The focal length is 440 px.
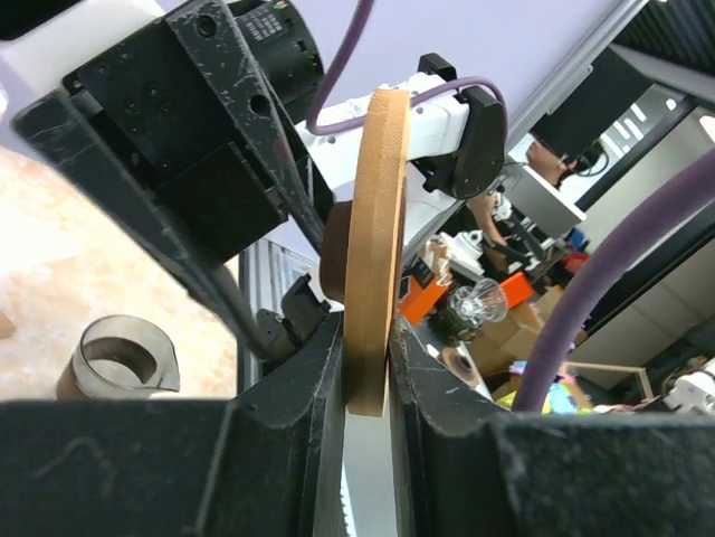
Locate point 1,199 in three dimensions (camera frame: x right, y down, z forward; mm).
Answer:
(-444, -85, 530)

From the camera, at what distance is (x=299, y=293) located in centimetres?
54.9

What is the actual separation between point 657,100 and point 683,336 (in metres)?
2.534

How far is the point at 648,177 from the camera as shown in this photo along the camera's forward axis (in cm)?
473.2

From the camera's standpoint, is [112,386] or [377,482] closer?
[112,386]

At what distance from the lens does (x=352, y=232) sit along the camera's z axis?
0.112 metres

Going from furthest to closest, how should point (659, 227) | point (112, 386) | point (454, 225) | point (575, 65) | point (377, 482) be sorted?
point (454, 225) → point (575, 65) → point (377, 482) → point (112, 386) → point (659, 227)

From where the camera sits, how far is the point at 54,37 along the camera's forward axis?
0.159 metres

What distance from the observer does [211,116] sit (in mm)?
178

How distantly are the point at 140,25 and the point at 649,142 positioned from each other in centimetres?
563.9

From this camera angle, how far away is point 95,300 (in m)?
0.511

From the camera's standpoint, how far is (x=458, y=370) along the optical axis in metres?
0.891

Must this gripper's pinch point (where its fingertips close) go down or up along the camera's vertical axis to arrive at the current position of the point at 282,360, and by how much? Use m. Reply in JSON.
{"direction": "down", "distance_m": 0.105}

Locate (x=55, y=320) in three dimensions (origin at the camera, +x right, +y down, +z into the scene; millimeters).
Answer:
(-328, 55, 460)

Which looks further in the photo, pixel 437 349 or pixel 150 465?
pixel 437 349

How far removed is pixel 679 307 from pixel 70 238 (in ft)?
15.304

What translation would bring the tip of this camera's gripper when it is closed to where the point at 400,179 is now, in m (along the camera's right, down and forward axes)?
(0.009, -0.043, -0.034)

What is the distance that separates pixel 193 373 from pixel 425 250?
1.851 ft

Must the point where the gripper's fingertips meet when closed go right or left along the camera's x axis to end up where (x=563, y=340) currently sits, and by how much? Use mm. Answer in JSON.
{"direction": "right", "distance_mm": 43}

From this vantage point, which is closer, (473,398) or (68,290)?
(473,398)

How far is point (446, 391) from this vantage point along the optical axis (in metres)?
0.083

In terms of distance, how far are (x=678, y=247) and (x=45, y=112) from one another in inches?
185.61

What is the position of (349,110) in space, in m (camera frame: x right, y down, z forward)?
(-0.012, -0.134, 0.368)

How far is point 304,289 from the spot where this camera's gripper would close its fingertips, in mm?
403

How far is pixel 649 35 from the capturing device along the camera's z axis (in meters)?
4.209

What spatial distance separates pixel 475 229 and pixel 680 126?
4.441 metres

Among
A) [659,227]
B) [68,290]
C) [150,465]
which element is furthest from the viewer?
[68,290]
